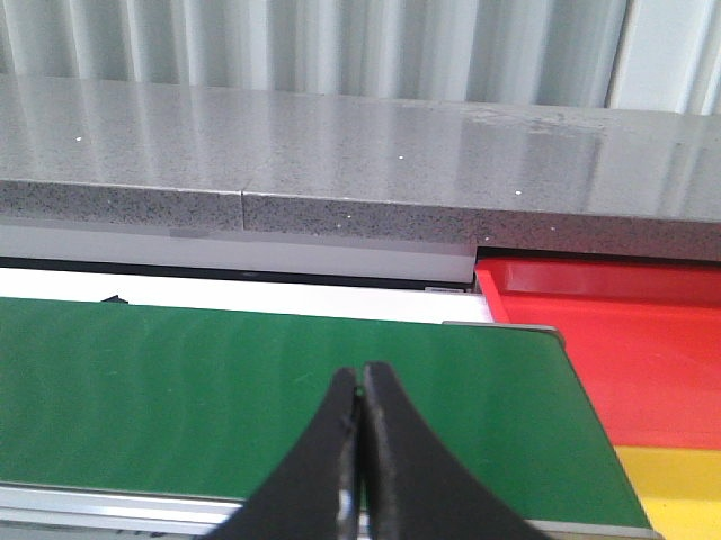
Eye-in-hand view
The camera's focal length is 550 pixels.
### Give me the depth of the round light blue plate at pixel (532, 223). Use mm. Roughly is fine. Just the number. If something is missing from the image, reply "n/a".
n/a

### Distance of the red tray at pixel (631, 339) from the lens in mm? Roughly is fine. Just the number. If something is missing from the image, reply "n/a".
488

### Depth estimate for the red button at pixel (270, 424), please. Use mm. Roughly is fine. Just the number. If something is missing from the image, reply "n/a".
n/a

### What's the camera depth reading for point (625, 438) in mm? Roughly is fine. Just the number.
331

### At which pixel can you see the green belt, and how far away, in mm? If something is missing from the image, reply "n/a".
(227, 394), 293 millimetres

